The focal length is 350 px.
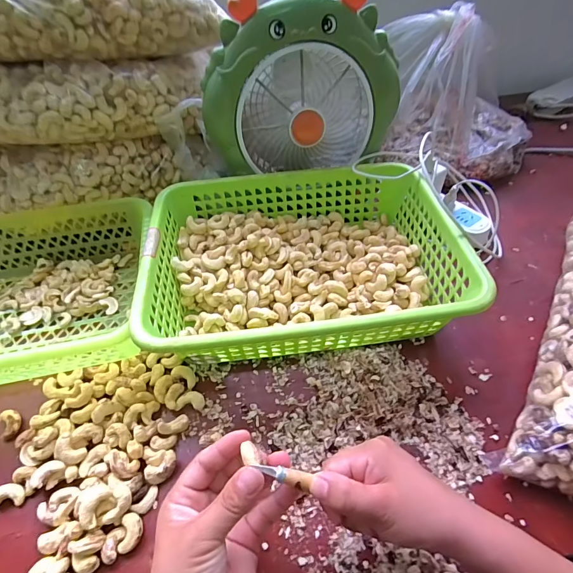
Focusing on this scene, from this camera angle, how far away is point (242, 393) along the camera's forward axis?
0.372m

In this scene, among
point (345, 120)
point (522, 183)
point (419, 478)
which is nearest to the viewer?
point (419, 478)

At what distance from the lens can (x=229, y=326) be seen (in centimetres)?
40.1

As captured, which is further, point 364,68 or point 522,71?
point 522,71

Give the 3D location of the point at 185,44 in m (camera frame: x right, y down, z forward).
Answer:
(-0.135, -0.324, 0.473)

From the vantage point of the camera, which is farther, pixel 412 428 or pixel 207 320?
pixel 207 320

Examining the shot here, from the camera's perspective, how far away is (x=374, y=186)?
0.510 meters

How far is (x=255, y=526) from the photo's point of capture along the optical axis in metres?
0.244

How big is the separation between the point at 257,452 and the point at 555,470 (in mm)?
252

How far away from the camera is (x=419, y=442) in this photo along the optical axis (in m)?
0.333

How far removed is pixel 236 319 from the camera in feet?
1.318

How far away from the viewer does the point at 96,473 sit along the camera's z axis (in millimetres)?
316

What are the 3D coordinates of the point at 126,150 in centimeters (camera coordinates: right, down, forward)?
(-22.5, -19.1, 49.5)

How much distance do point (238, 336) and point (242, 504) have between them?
132 millimetres

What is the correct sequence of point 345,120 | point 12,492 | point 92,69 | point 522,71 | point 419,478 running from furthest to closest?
point 522,71 > point 345,120 > point 92,69 > point 12,492 > point 419,478

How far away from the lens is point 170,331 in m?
0.383

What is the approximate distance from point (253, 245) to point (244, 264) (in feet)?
0.089

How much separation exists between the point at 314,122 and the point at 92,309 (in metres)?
0.375

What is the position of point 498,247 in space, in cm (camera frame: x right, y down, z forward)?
(29.8, -5.5, 49.6)

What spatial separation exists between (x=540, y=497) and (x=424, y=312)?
0.181m

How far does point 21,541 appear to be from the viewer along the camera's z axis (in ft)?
0.972

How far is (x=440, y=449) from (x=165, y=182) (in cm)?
49.7

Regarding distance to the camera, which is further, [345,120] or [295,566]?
[345,120]
